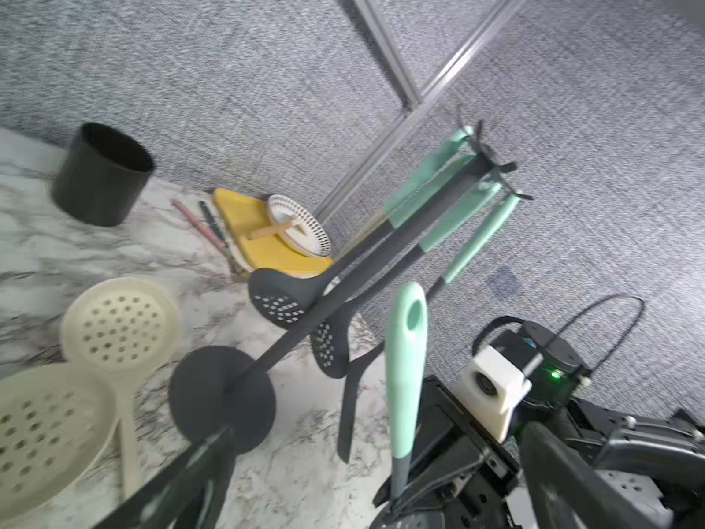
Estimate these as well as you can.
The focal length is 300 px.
Depth to the point at (186, 288), please.
A: 21.3 cm
B: 44.7 cm

B: 44.7 cm

Please determine whether the point at (87, 214) is closer to the camera than the point at (372, 268).
A: No
B: Yes

A: No

The point at (557, 440) vs the point at (419, 132), which is nearer the lens?
A: the point at (557, 440)
B: the point at (419, 132)

A: the point at (557, 440)

Report the depth value at the point at (244, 452).
A: 35.5 cm
B: 64.5 cm

A: 35.5 cm

So how far away from us is the point at (319, 431) in this picture?
A: 18.8 cm
B: 29.1 cm
C: 45.1 cm
D: 70.0 cm

C: 45.1 cm

What's the as-the-crow-flies distance from the point at (319, 431) to the point at (372, 268)?
A: 28.7 cm
B: 15.1 cm

A: 28.7 cm

